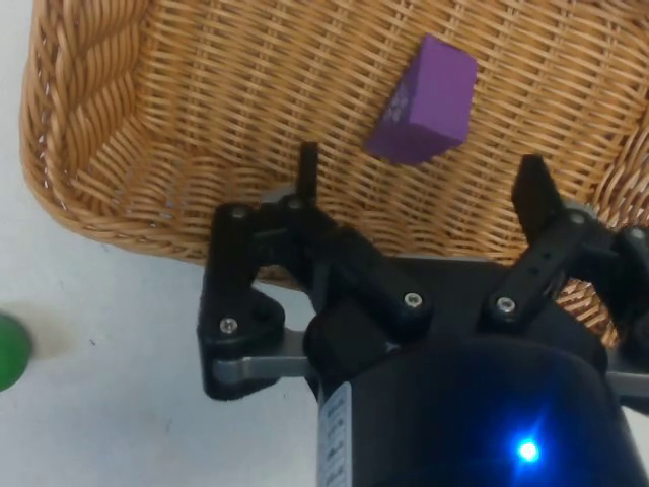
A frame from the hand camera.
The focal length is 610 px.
**Question:** The purple triangular block at (x=424, y=102) — depth?
**Answer:** 25.8cm

**Question:** Looking at this photo, what's the depth of the green ball at (x=9, y=351)?
**Answer:** 33.8cm

**Question:** Find out if the woven wicker basket at (x=121, y=152) is farther than 13cm from the camera
Return a boolean.
**Answer:** true

**Question:** Camera-to-spot at pixel (x=534, y=73) range?
**Answer:** 29.0cm

**Question:** Estimate how far the spot at pixel (x=98, y=69) lies from the purple triangular block at (x=424, y=102) in the physical scene.
**Answer:** 13.2cm

**Question:** From this vantage point, how far off is the spot at pixel (x=98, y=69)?
**Answer:** 24.6cm

**Question:** I want to know how far the spot at pixel (x=326, y=202) is from the camera.
**Answer:** 31.0cm

